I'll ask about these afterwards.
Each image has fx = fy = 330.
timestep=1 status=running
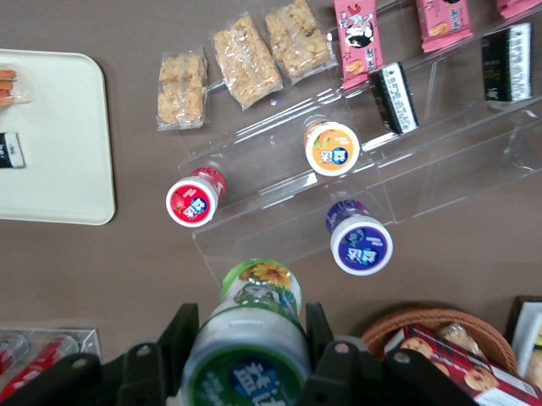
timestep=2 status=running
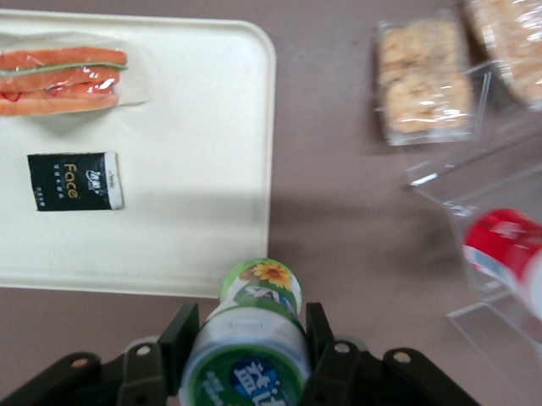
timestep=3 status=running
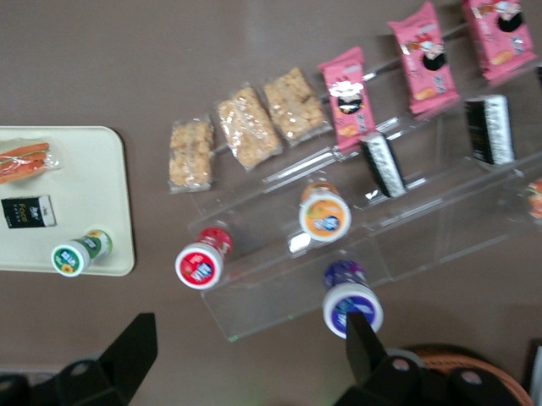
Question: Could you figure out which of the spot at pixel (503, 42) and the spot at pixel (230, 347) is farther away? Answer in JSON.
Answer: {"value": "spot at pixel (230, 347)"}

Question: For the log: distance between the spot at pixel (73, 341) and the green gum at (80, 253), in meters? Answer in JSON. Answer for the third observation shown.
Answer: {"value_m": 0.258}

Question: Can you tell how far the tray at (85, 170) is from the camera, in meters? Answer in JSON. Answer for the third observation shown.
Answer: {"value_m": 0.552}

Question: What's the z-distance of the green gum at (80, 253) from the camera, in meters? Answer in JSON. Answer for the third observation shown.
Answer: {"value_m": 0.502}

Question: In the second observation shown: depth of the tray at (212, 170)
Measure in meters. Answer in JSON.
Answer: {"value_m": 0.318}

